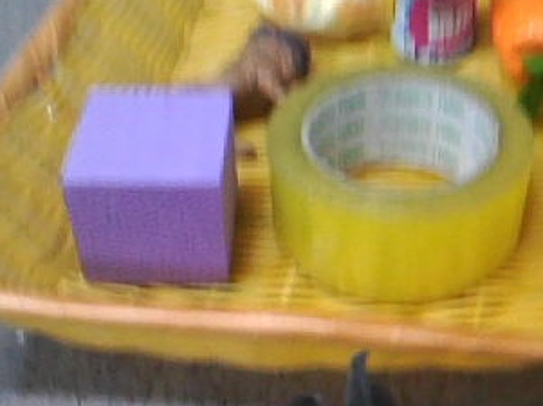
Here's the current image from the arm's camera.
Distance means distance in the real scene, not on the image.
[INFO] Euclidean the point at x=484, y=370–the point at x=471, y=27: 213 millimeters.
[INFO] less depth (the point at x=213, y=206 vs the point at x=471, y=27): The point at x=213, y=206.
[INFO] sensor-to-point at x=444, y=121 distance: 396 millimeters.
